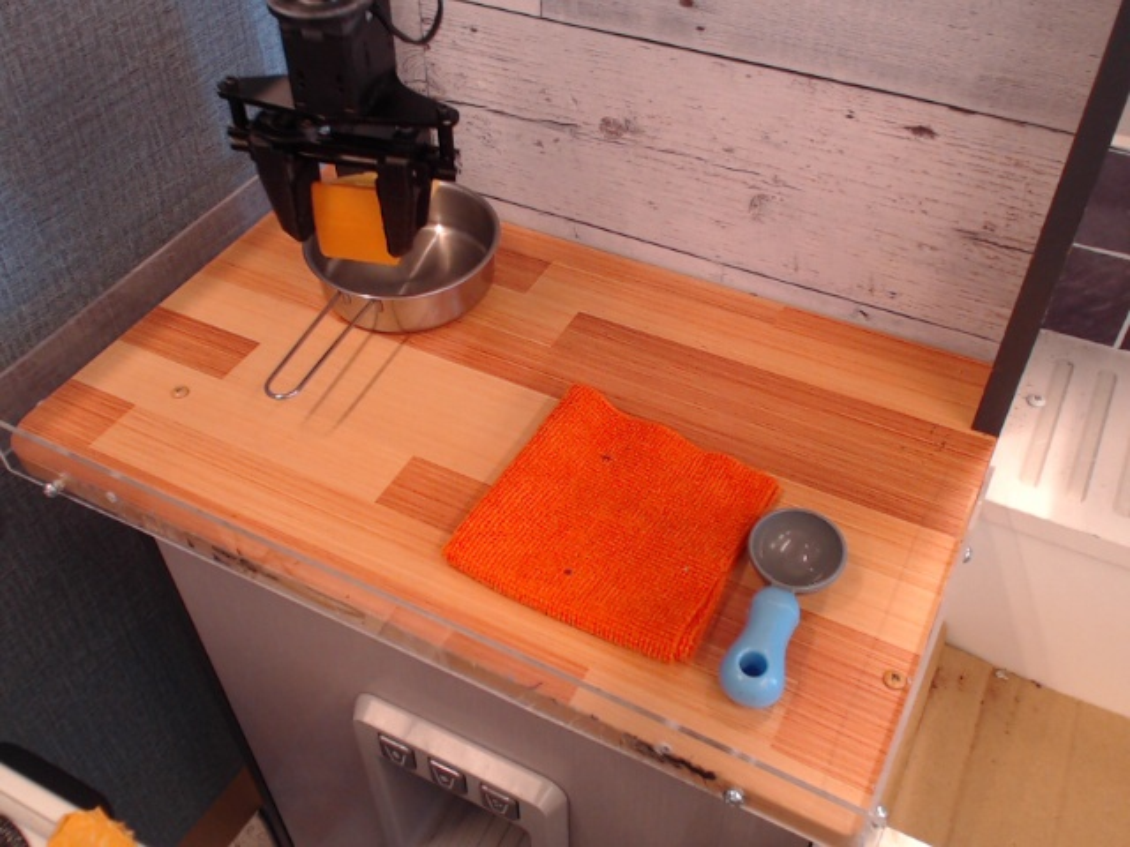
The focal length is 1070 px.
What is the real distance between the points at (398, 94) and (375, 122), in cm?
2.1
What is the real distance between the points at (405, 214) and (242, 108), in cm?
8.1
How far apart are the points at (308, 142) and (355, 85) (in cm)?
4.2
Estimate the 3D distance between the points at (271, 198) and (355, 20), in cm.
9.8
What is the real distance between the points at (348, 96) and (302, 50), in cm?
2.4
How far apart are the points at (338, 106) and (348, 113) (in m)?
0.005
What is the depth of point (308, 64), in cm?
41.7
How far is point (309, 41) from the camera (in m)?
0.410
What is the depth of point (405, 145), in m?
0.440
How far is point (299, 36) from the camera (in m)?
0.409
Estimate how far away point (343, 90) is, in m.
0.422
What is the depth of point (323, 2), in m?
0.398
